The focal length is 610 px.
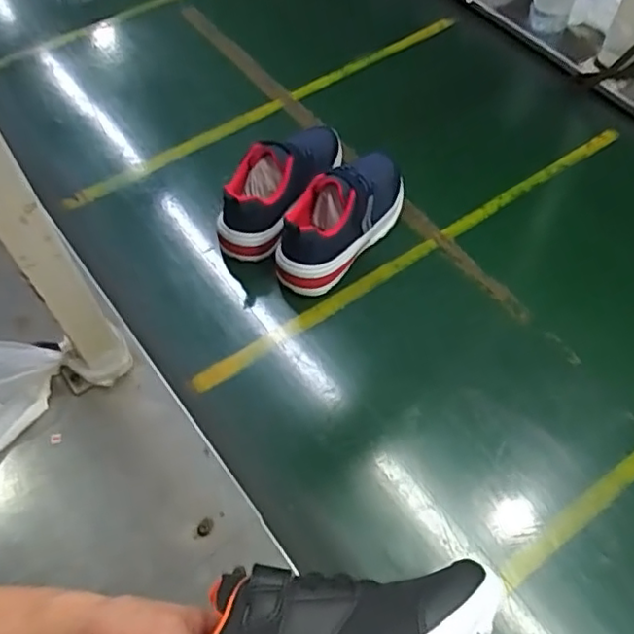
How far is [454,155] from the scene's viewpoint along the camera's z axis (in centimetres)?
103.9

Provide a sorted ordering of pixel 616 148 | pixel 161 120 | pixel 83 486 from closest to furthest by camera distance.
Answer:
1. pixel 83 486
2. pixel 616 148
3. pixel 161 120

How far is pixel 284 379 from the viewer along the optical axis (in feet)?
2.283

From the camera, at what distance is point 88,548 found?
57.2 cm

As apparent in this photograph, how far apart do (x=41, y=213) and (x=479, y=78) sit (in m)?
0.834

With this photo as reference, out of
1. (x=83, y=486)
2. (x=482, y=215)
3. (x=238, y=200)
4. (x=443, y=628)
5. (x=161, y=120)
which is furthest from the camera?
(x=161, y=120)

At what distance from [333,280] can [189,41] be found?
57.0 cm

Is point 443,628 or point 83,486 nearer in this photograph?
point 443,628

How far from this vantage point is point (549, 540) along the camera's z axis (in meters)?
0.594

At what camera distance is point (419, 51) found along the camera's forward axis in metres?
1.070

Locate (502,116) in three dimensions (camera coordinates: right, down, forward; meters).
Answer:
(0.310, -0.334, 1.038)

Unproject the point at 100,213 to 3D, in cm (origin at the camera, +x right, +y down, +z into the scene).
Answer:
(-29.3, -13.9, 84.5)

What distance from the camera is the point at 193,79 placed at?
110.5 cm

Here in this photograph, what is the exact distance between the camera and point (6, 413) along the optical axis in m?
0.639

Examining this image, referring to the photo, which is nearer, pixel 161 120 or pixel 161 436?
pixel 161 436

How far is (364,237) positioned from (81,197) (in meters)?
0.390

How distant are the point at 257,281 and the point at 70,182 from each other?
0.320 meters

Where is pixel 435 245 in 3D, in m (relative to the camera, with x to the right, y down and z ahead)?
(0.158, -0.094, 0.821)

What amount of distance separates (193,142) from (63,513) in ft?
1.892

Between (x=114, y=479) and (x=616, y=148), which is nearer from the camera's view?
(x=114, y=479)

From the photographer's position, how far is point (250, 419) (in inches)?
27.09

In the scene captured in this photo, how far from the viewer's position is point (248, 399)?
69.3 centimetres

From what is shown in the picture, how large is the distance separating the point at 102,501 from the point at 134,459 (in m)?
0.051
